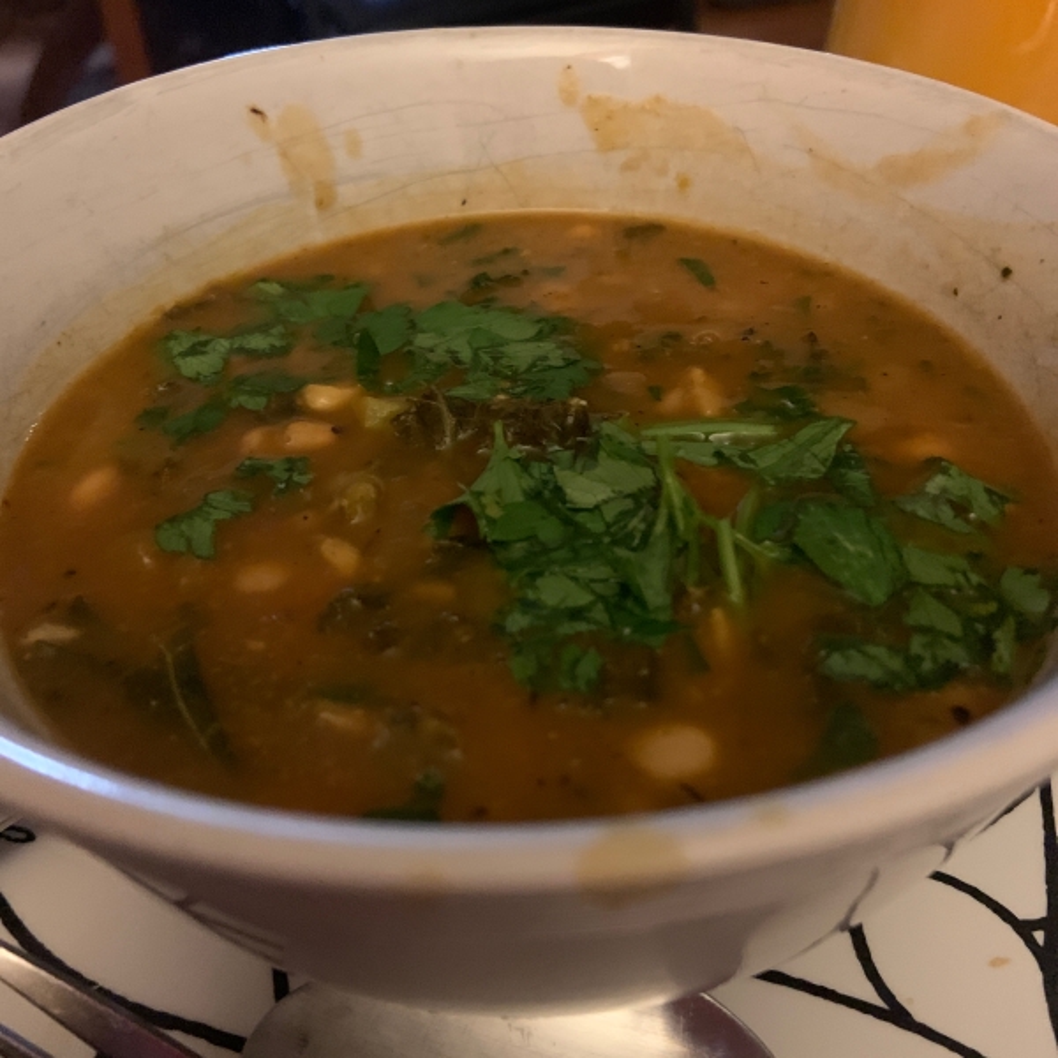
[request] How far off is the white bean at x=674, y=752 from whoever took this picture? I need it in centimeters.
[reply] The depth is 18.6 cm.
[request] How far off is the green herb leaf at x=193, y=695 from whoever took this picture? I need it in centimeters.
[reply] The depth is 19.8 cm.
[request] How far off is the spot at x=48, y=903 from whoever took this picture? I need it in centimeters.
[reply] The depth is 20.3 cm.
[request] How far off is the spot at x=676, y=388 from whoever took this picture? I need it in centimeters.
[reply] The depth is 24.3 cm.
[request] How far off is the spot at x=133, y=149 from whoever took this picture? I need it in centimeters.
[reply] The depth is 26.0 cm.
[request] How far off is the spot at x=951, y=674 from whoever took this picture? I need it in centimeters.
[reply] The depth is 19.5 cm.
